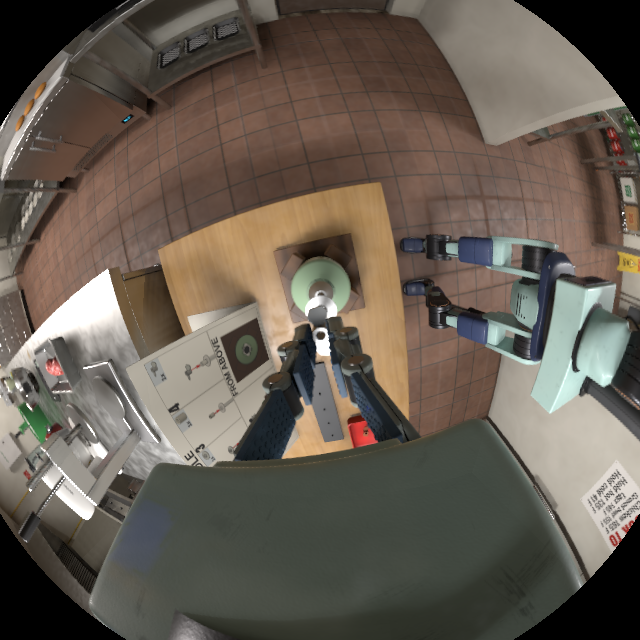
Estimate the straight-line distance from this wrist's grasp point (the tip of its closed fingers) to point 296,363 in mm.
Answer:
47

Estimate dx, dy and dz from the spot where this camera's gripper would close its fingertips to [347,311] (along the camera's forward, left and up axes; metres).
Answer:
(0.245, -0.050, 0.034)

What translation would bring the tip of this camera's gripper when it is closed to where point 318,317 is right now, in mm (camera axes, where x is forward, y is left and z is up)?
(15, 2, 20)

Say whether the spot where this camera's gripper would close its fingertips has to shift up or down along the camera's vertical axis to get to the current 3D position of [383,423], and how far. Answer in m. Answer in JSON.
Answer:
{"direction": "down", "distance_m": 0.017}

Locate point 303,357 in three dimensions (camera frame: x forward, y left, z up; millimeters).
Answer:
(134, 10, -23)

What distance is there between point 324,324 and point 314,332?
13 millimetres

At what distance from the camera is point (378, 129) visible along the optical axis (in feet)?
3.03

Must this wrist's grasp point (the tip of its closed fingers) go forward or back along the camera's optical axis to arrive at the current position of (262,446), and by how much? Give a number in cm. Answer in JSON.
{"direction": "back", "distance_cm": 9.0}

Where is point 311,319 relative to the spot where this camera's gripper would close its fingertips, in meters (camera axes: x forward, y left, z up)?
(0.013, 0.008, 0.019)

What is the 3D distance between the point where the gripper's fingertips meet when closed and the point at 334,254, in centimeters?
25.0

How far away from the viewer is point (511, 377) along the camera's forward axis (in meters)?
1.28

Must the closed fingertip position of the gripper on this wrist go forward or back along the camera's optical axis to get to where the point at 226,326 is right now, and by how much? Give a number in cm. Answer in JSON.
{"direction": "forward", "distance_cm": 23.6}

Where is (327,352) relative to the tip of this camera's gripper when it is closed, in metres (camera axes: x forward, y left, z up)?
(0.025, -0.006, -0.010)

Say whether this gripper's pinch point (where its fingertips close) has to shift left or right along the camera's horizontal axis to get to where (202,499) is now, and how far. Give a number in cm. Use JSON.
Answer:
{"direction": "left", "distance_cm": 2.8}

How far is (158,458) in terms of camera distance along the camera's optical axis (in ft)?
1.65

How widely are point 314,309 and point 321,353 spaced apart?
0.04 metres

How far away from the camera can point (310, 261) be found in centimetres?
34.3

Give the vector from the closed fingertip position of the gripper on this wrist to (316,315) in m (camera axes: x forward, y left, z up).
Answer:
(0.014, 0.004, 0.022)

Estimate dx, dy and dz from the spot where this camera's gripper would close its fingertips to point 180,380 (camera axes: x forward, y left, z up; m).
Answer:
(0.149, 0.235, -0.083)

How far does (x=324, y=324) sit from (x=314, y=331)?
0.041ft
